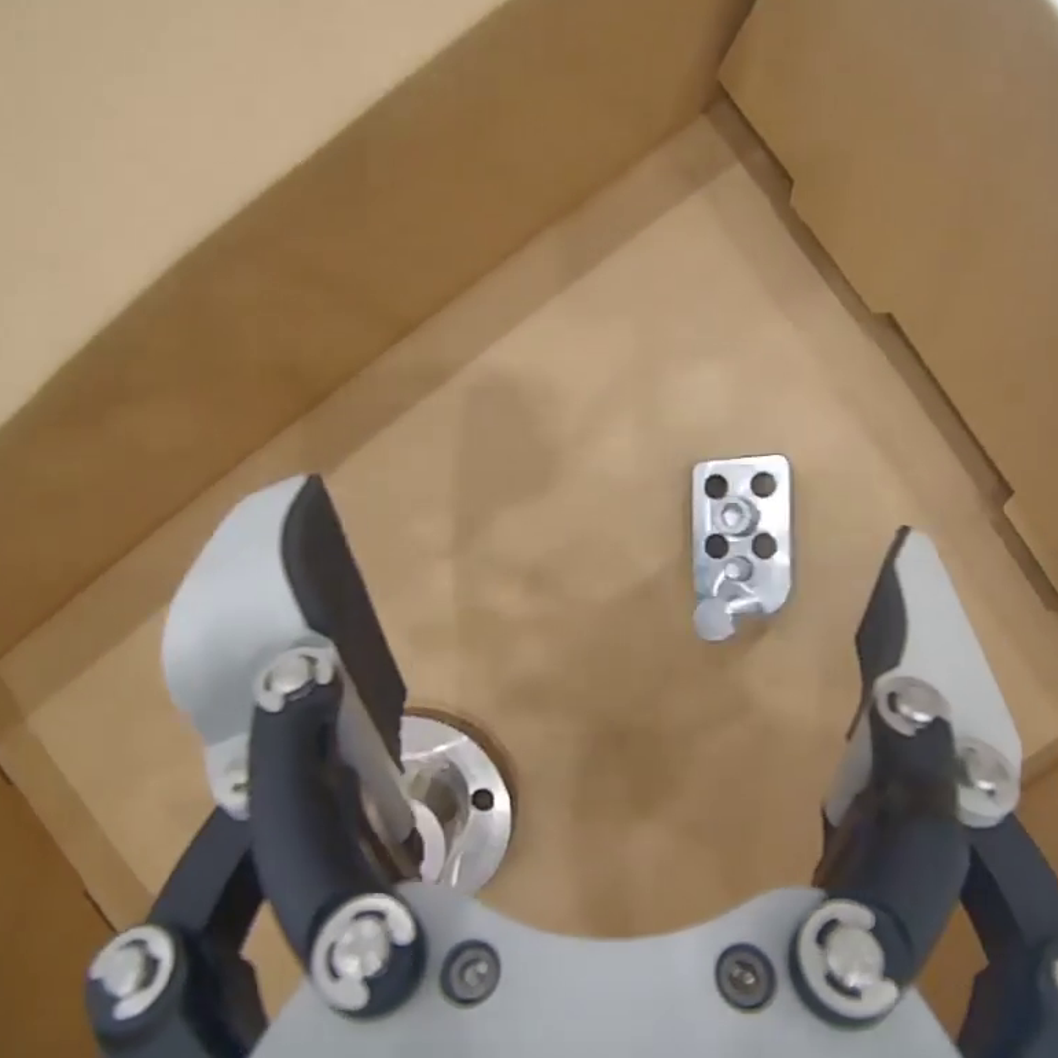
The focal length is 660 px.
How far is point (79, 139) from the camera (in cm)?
13.3
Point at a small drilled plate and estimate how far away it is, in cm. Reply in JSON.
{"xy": [742, 546], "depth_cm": 18.7}
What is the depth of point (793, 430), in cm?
18.7
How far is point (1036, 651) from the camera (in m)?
0.186
